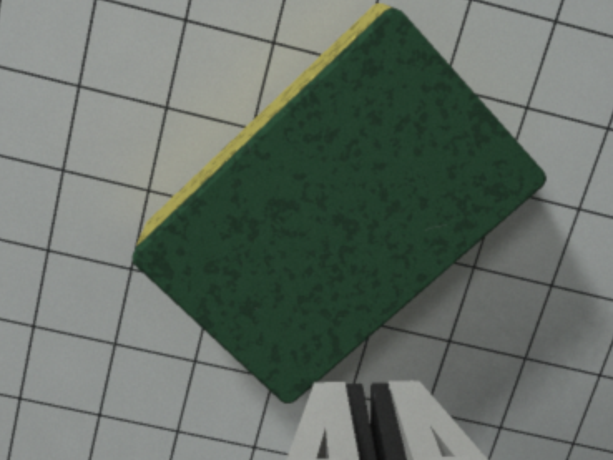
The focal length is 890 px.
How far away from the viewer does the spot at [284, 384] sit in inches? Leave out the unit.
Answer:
9.0
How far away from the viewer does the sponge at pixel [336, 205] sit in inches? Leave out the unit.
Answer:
8.5
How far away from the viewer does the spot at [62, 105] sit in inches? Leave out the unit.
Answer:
9.2
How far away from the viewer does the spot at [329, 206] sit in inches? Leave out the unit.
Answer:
8.5
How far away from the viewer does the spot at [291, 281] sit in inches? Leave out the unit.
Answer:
8.7
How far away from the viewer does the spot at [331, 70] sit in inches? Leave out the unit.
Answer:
8.1
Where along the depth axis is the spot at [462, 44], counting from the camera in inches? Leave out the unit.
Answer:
9.2
